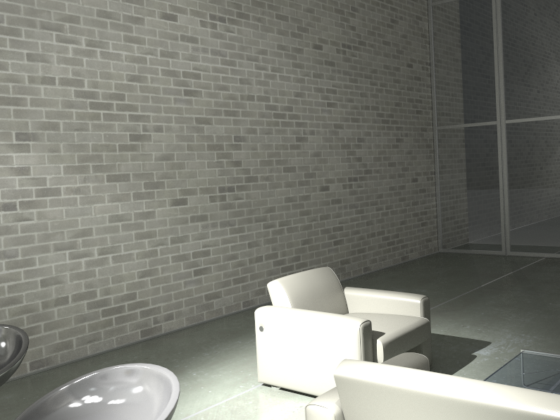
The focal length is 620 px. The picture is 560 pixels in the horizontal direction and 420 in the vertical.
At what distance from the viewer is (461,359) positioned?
469 cm

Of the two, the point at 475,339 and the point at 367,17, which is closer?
the point at 475,339

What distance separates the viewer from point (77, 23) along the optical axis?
198 inches

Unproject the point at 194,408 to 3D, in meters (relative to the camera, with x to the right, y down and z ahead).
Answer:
(-0.53, 1.24, 3.92)

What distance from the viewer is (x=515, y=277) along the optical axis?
786 cm

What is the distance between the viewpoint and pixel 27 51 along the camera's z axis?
15.3 ft

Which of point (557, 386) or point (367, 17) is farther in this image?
point (367, 17)

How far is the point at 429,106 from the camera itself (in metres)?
10.1

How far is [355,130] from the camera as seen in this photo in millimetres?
8357

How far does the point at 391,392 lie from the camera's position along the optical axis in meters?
2.27

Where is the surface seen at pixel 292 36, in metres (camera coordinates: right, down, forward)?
(0.15, -2.04, 7.29)

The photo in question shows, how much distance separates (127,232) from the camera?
5.43 m

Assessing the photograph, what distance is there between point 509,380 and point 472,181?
6.79 metres

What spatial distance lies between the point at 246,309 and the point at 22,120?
10.1ft

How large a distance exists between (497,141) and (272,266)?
14.9 ft

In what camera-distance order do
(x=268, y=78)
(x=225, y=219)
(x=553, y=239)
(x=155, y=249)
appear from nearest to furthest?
1. (x=155, y=249)
2. (x=225, y=219)
3. (x=268, y=78)
4. (x=553, y=239)

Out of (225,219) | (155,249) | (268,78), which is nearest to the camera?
(155,249)

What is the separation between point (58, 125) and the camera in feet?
16.0

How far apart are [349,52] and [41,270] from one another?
5114mm

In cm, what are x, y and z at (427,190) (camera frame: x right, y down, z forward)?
(233, -31, 1003)

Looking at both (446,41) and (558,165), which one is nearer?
(558,165)

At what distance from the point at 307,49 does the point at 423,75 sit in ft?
10.2

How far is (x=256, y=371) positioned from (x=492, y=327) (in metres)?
2.24
